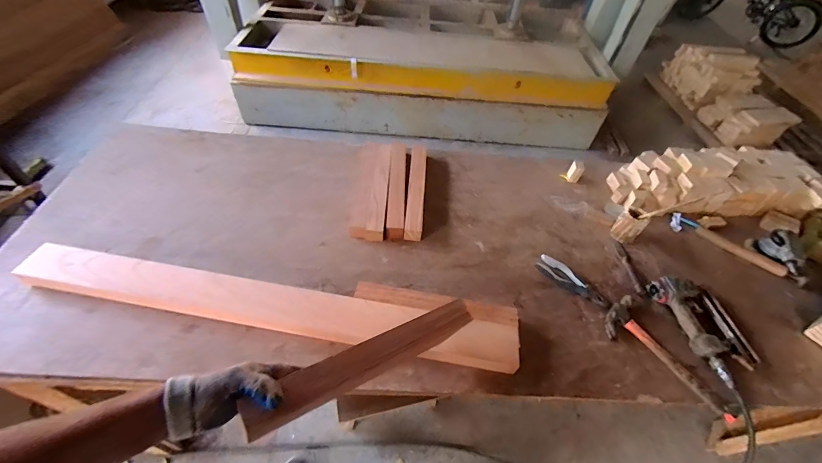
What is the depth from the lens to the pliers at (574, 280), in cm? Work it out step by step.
Edges: (540, 256), (607, 308)
True span across the line of sight ≈ 22.8 cm
Span in the image = √((607 - 540)² + (308 - 256)²) = 85 px
Focal length ≈ 350 px
Distance = focal length · true span / span in the image = 350 · 22.8 / 85 = 93.9 cm
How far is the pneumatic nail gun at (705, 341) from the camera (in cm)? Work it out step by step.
Edges: (651, 281), (736, 388)
True span across the line of sight ≈ 32.5 cm
Span in the image = √((736 - 651)² + (388 - 281)²) = 137 px
Distance = focal length · true span / span in the image = 350 · 32.5 / 137 = 83.0 cm
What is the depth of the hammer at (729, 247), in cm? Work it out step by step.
Edges: (670, 218), (786, 276)
True span across the line of sight ≈ 37.3 cm
Span in the image = √((786 - 670)² + (276 - 218)²) = 130 px
Distance = focal length · true span / span in the image = 350 · 37.3 / 130 = 100.4 cm
